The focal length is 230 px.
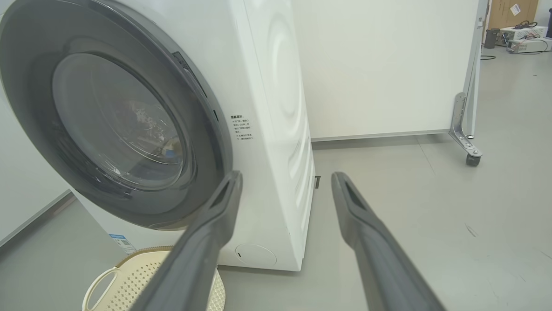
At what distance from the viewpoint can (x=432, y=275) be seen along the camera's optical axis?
51.5 centimetres

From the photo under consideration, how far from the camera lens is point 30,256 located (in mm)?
807

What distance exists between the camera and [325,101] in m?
0.886

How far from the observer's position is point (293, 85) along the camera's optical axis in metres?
0.564

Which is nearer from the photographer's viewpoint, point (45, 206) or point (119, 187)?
point (119, 187)

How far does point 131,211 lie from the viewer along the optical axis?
0.499 meters

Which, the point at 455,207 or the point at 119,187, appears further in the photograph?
the point at 455,207

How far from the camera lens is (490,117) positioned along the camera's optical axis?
101.8 cm

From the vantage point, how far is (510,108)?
105.1 centimetres

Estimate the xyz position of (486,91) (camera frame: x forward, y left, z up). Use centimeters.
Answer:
(125.5, -118.5, 36.3)

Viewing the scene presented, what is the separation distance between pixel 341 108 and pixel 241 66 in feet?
2.165

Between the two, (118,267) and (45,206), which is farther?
(45,206)

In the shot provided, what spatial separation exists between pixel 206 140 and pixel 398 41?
73.2 cm

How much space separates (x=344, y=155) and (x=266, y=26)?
70.4 centimetres

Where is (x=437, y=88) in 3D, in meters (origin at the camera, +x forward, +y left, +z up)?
(0.807, -0.574, 0.238)

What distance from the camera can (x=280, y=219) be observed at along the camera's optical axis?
0.459 m

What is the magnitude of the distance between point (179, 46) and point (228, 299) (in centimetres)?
55.2
